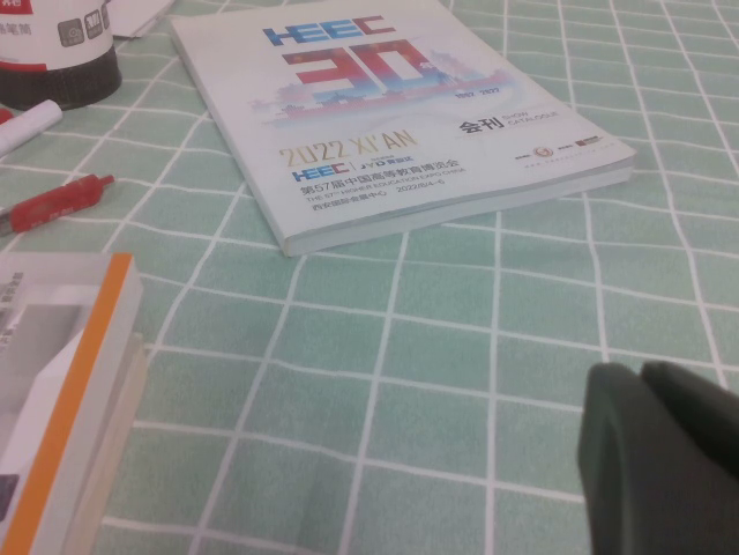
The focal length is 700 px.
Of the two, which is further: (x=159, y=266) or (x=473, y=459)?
(x=159, y=266)

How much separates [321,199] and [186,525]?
0.615 feet

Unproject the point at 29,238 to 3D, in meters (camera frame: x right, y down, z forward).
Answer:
(-0.167, -0.023, 0.357)

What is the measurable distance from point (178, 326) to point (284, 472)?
0.092 metres

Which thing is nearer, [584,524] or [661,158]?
[584,524]

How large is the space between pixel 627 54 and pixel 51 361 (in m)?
0.486

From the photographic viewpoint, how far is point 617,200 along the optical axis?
39.2 centimetres

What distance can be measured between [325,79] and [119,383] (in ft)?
0.968

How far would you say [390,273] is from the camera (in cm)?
34.2

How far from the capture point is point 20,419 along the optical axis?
0.218 metres

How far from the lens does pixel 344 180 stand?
0.386 metres

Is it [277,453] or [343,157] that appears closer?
[277,453]

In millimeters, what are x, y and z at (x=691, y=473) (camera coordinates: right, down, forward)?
(38, 21, 80)

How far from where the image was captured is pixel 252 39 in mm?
531

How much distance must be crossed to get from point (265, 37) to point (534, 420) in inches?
15.04

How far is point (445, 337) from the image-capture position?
0.310 m

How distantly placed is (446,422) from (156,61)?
37.5cm

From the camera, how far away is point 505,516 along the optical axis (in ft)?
0.802

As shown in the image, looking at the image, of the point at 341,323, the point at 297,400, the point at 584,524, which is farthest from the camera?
the point at 341,323

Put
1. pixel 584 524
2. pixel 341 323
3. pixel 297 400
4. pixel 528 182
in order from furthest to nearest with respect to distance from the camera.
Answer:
pixel 528 182
pixel 341 323
pixel 297 400
pixel 584 524

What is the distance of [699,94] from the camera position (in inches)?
19.53

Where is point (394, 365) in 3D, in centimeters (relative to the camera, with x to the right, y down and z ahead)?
(1.5, 3.4, 29.6)

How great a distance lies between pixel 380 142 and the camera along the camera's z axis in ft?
1.373
